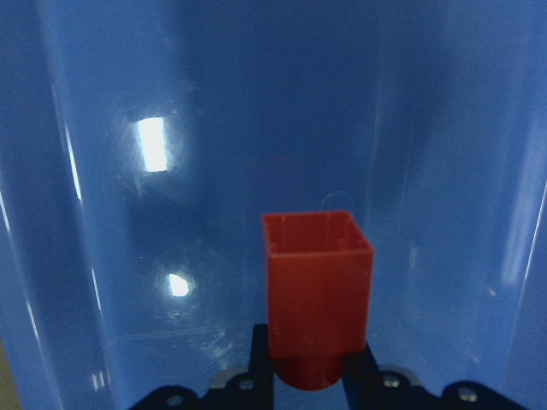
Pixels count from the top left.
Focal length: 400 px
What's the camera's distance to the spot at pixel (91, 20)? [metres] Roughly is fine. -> 0.14 m
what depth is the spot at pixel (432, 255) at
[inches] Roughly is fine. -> 8 in
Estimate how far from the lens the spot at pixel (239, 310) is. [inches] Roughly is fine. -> 7 in
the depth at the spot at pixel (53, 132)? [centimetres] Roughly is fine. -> 14 cm
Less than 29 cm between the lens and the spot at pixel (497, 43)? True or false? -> True
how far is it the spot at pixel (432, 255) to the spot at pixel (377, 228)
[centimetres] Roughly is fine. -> 4 cm
